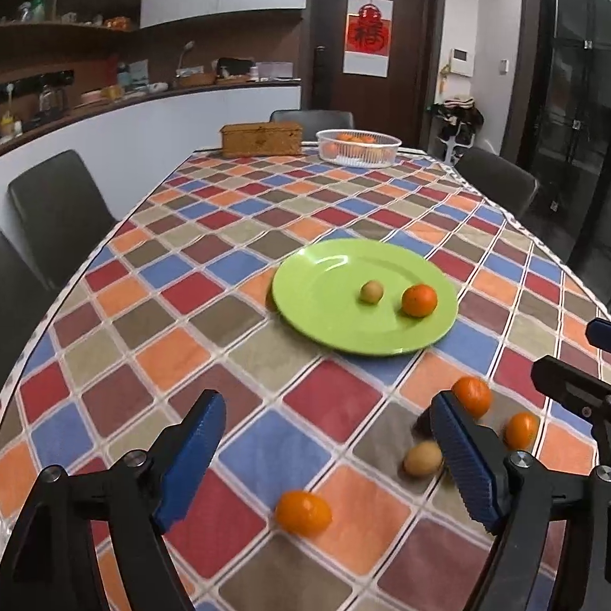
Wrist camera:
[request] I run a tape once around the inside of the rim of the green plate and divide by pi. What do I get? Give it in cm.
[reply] 19.6 cm.
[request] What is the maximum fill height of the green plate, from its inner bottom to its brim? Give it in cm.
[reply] 1.6 cm.
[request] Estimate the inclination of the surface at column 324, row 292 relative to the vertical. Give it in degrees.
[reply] 86 deg.
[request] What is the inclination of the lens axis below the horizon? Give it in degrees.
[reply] 40 deg.
